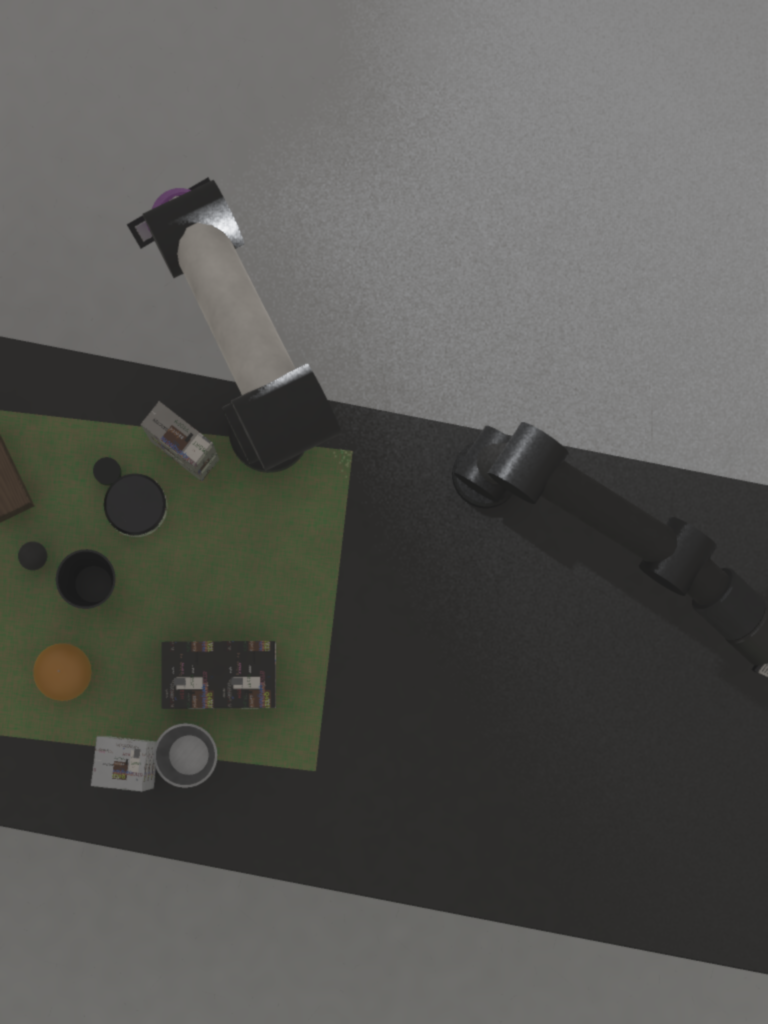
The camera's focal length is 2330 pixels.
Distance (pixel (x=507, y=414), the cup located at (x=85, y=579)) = 1.1 m.
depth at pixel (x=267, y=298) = 4.0 m.
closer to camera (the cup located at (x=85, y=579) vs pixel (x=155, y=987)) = The cup located at (x=85, y=579).
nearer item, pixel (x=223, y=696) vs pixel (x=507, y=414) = Pixel (x=223, y=696).
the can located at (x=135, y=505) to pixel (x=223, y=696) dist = 0.3 m.
